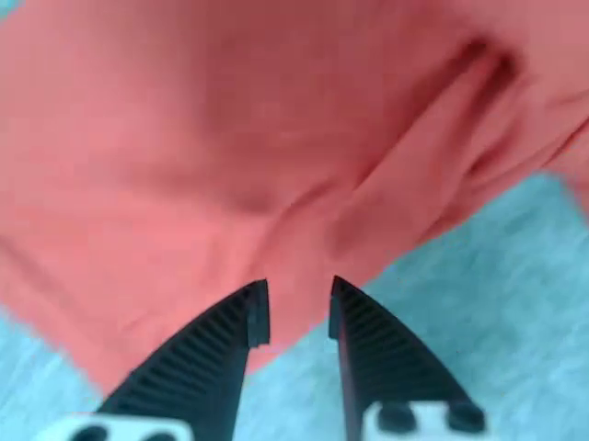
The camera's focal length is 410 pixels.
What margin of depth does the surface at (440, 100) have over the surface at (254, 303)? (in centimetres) 2.6 cm
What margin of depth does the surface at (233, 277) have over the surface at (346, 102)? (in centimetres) 2.4 cm
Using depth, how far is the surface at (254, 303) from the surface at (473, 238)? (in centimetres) 9.5 cm
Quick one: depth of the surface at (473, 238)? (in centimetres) 16.3 cm
